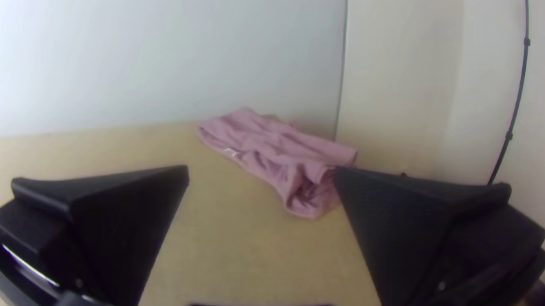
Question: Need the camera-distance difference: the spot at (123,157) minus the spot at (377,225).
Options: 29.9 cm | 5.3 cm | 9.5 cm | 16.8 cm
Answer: 29.9 cm

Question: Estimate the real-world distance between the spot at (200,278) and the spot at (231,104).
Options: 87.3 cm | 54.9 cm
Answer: 54.9 cm

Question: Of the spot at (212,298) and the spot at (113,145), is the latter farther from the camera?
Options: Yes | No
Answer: Yes

